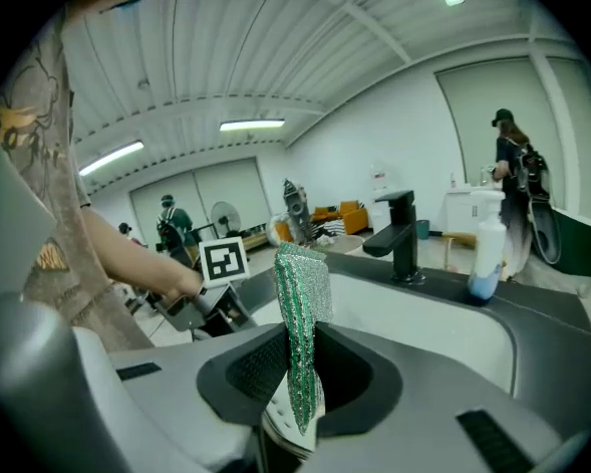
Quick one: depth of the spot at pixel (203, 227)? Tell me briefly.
About 2.68 metres.
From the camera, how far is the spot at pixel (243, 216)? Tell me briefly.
It's 4.00 metres away.
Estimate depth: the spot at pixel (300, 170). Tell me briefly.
4.20 metres from the camera.
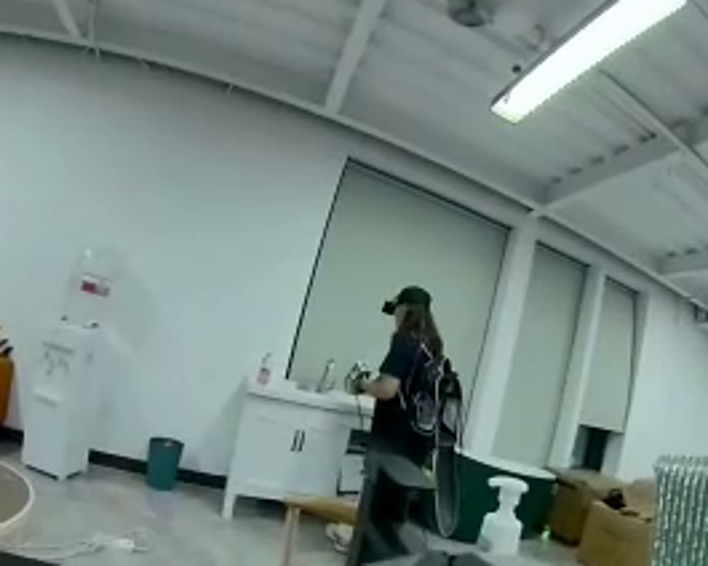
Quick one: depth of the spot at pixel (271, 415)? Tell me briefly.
About 2.34 metres.
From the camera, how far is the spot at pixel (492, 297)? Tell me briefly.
It's 3.50 metres away.
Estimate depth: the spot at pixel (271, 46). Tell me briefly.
2.74 metres from the camera.
